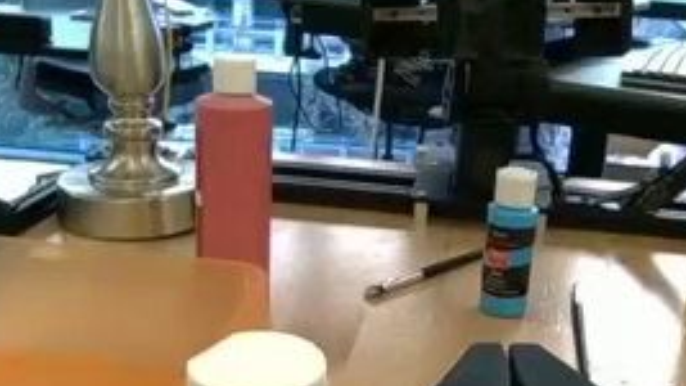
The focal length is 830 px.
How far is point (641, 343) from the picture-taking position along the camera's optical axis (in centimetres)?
52.7

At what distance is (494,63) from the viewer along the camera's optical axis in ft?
2.287

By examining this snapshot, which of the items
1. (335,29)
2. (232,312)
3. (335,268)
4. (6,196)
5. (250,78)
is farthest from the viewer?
(335,29)

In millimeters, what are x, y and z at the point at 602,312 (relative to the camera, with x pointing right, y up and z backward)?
(185, -85, -574)

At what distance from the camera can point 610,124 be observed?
106.3 cm

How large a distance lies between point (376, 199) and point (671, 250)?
26.8 cm

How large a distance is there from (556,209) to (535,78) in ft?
0.407

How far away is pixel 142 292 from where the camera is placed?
1.571ft

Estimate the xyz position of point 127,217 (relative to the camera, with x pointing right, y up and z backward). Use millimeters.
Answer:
(-167, -20, -670)

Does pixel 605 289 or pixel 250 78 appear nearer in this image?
pixel 250 78

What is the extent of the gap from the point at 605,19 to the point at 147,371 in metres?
0.373

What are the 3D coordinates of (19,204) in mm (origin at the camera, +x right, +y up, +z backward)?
(-256, -10, -690)

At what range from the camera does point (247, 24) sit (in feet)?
11.378

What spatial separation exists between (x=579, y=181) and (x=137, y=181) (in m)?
0.415

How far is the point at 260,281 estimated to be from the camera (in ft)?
1.483

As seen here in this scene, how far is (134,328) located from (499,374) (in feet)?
1.394

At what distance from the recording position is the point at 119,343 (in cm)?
49.3

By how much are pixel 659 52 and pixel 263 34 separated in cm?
241.9

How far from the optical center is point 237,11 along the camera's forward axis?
11.366ft

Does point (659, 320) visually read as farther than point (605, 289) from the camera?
No

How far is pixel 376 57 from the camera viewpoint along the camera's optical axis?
2.015 feet

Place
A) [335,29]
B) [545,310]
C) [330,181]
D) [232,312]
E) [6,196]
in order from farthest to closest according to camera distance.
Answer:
[335,29] → [330,181] → [6,196] → [545,310] → [232,312]

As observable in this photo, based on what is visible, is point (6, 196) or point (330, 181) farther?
point (330, 181)
